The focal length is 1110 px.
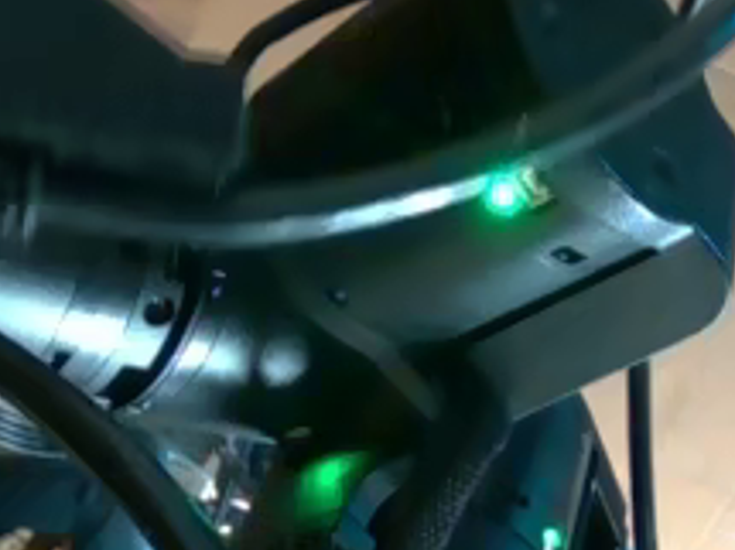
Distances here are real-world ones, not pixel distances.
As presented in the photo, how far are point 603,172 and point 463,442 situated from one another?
0.059m

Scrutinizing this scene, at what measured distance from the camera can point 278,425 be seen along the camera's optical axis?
0.212 m

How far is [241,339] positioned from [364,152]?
1.91 inches

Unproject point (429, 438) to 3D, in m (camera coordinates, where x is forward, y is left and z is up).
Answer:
(0.198, -0.011, -0.030)

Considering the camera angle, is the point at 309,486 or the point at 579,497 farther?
the point at 579,497

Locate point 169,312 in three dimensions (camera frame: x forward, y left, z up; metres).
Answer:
(0.189, 0.034, -0.007)

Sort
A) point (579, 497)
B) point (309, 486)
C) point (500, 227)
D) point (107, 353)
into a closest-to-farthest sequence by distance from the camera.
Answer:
point (500, 227)
point (107, 353)
point (309, 486)
point (579, 497)

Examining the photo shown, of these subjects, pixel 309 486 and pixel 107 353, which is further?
pixel 309 486

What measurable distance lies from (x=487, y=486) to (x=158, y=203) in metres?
0.103

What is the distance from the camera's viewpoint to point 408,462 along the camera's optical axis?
0.205m

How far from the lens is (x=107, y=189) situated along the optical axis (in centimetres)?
14.9

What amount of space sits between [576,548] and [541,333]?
84 millimetres

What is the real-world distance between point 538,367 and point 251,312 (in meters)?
0.051

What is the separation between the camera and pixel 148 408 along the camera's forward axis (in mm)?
196

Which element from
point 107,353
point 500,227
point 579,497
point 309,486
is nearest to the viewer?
point 500,227

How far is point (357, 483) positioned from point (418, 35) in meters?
0.087

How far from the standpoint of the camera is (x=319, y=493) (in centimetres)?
21.1

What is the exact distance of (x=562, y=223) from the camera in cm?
16.1

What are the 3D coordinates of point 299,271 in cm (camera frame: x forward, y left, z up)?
(17.6, 1.1, 0.0)

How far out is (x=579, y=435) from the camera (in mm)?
248

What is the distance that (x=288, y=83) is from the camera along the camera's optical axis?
18.1cm

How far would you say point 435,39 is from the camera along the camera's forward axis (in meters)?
0.160

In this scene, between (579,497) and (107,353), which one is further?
(579,497)
